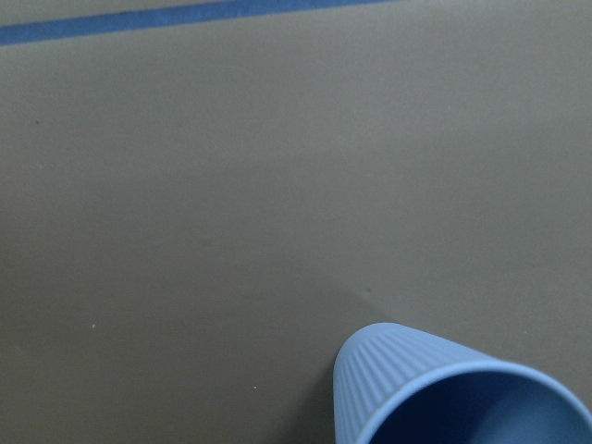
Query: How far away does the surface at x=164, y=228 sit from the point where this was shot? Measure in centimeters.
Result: The depth is 22.3 cm.
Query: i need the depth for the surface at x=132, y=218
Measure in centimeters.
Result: Estimated at 22.2 cm.
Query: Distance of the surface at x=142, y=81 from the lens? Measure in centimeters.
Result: Roughly 22.3 cm from the viewpoint.
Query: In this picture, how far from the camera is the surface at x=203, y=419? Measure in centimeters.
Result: 22.4 cm from the camera.
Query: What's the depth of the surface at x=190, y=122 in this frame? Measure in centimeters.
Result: The depth is 22.4 cm.
